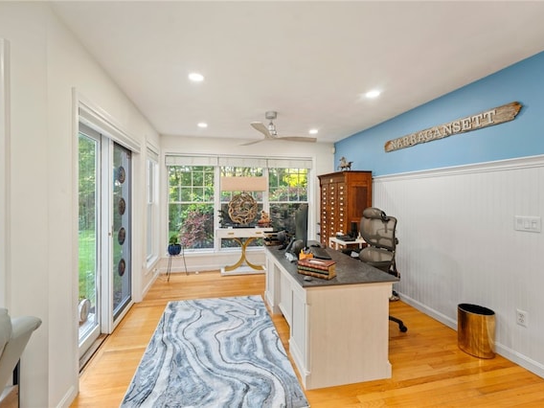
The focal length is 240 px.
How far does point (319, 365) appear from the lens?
181 cm

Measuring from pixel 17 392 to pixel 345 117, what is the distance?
4.02m

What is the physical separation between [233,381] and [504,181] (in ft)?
9.45

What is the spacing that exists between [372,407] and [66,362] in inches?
82.4

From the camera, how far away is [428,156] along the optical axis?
3020 mm

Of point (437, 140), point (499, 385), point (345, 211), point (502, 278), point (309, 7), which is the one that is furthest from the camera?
point (345, 211)

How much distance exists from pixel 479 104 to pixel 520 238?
1318mm

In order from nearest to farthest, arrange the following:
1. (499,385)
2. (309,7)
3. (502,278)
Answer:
(309,7)
(499,385)
(502,278)

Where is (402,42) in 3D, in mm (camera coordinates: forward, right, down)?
(1817, 962, -1194)

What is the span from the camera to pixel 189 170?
466cm

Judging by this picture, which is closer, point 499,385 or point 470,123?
point 499,385

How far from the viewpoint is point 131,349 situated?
222cm

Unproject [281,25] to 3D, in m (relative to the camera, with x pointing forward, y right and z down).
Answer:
(1.60, 0.06, -1.19)

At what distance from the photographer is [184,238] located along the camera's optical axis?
179 inches

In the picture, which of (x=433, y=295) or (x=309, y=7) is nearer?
(x=309, y=7)

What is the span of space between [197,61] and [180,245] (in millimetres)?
3112

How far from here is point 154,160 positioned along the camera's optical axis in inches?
158

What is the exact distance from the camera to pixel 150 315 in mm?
2851

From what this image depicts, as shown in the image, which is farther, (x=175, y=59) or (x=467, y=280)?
(x=467, y=280)

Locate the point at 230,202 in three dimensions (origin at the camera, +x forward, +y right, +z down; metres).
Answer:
(4.53, -0.80, -0.03)

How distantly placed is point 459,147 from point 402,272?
1755 mm

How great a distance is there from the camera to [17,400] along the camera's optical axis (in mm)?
1209

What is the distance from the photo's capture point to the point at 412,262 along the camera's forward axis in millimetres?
3253
